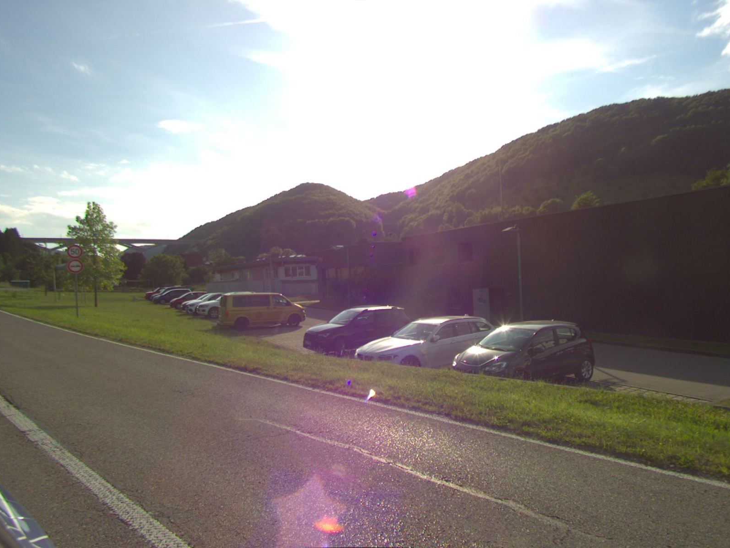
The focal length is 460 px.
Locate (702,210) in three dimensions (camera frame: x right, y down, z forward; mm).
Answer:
(12740, -2311, 17205)

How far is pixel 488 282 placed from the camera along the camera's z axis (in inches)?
1041

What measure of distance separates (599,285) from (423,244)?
1272 centimetres

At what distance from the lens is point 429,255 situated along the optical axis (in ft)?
101

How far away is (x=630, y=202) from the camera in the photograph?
1943 centimetres

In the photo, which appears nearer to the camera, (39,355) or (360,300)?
(39,355)

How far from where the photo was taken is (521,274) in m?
21.6

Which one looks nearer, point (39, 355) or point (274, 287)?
point (39, 355)

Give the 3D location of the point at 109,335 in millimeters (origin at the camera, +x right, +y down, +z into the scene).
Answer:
(-7175, 1689, 12766)

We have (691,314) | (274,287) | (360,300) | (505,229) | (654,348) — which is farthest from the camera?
(274,287)

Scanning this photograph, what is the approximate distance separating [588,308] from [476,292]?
6302 mm

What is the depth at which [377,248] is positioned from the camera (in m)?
36.6

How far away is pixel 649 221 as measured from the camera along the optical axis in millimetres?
18787

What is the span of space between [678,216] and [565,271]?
17.8 ft

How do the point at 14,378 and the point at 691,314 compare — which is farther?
the point at 691,314

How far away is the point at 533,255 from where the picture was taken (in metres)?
23.7

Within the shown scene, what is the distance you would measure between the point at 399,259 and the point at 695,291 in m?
22.5

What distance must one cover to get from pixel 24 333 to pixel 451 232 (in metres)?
22.3

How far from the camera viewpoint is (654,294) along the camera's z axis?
18809mm

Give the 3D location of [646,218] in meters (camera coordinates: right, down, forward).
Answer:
(11.72, -2.25, 18.98)

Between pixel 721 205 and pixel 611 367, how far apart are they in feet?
27.8

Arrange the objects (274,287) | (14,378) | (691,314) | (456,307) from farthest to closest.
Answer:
(274,287) > (456,307) > (691,314) > (14,378)

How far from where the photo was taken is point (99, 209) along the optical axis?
35.7 m
